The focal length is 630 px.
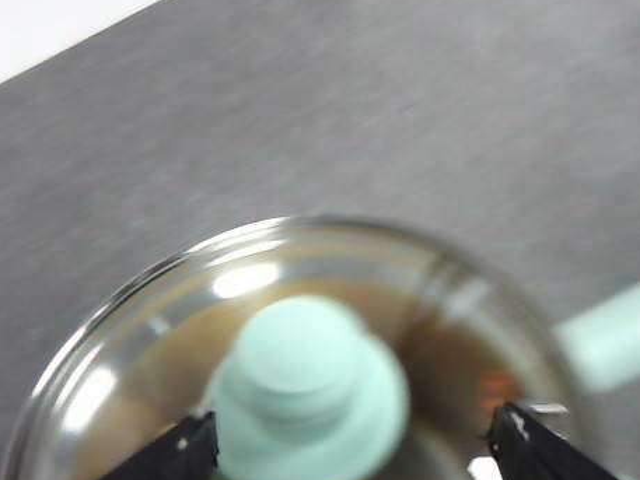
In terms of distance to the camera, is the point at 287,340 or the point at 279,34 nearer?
the point at 287,340

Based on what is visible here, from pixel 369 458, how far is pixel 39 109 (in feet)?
1.554

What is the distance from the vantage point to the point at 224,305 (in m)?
0.222

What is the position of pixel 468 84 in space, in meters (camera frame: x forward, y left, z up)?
(0.519, -0.121, 0.126)

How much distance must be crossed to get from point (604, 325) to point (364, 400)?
0.381ft

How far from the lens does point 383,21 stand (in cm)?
59.2

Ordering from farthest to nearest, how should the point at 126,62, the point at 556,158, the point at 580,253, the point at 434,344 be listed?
1. the point at 126,62
2. the point at 556,158
3. the point at 580,253
4. the point at 434,344

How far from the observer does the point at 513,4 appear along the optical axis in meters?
0.598

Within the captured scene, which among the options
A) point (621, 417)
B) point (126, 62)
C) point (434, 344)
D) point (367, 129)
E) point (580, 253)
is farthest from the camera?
point (126, 62)

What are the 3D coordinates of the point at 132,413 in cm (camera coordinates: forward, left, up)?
(19.9, 5.8, -5.4)

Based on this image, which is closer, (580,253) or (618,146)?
(580,253)

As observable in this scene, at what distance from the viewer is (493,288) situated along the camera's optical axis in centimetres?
20.8

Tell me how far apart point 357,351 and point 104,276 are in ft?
0.973

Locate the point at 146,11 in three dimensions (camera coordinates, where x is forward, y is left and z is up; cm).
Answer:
(62.8, 16.3, 21.6)

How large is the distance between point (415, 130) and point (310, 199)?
0.105 m

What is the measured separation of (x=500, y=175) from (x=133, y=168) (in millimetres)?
264

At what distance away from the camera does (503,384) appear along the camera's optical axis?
197mm

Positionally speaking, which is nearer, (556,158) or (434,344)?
(434,344)

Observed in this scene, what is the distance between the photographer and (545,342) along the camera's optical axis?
0.189 metres

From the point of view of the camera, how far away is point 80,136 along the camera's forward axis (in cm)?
50.3

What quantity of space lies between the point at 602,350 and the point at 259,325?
0.136 metres

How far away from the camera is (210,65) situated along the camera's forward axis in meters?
0.560

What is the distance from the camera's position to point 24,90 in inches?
21.67
